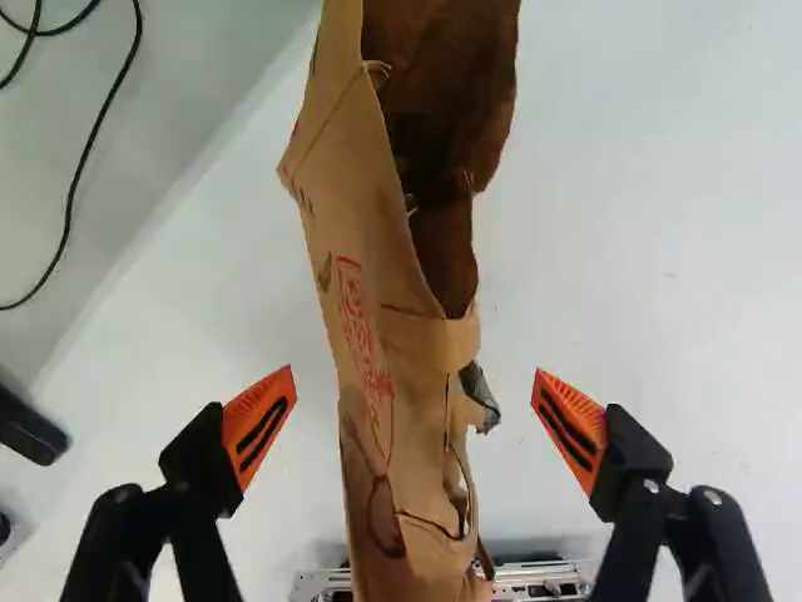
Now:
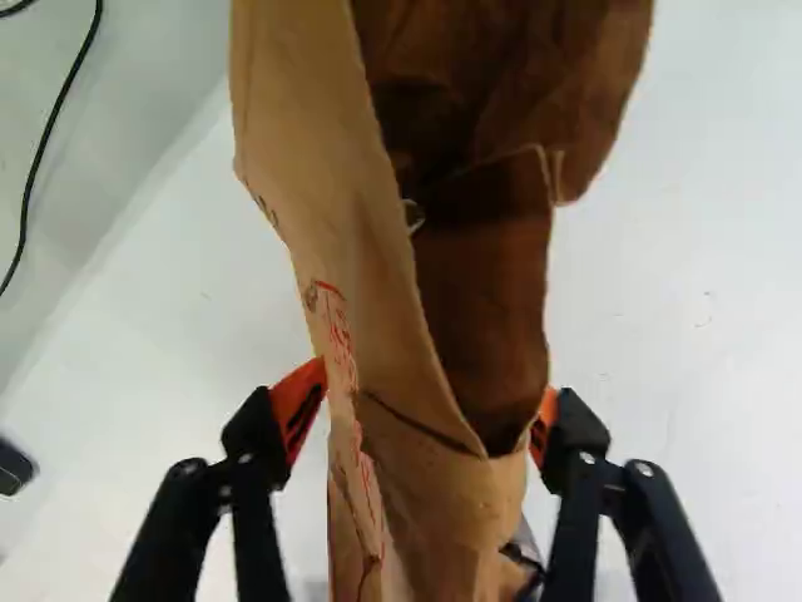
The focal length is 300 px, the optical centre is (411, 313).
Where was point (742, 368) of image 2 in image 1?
[702, 342]
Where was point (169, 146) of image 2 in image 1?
[202, 148]
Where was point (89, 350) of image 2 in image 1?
[124, 329]
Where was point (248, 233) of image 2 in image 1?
[269, 225]
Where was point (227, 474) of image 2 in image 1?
on the gripper
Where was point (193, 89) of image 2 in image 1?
[223, 100]
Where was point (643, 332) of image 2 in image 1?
[612, 311]
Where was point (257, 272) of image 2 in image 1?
[276, 259]
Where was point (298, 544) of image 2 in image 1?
[309, 507]
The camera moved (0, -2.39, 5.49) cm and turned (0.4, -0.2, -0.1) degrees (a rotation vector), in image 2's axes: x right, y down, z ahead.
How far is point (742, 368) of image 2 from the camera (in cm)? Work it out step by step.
Same point in image 1: (702, 342)
Lens distortion: too large to triangulate
Estimated depth: about 37.5 cm
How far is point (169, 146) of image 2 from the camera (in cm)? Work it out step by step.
Same point in image 1: (202, 148)
Lens distortion: small
Corrected for the turn = (202, 148) rotated by (-0.4, 0.2, 0.1) degrees = (205, 151)
Shift in x = 205 - 169 = 36 px
Pixels from centre = 205 - 411 = -206 px
Depth = (focal length * move right - pixels from centre * move ahead) / shift = (300 * 0 - (-206) * 5.49) / 36 = (0 - (-1130.94)) / 36 = 1130.94 / 36 = 31.4 cm
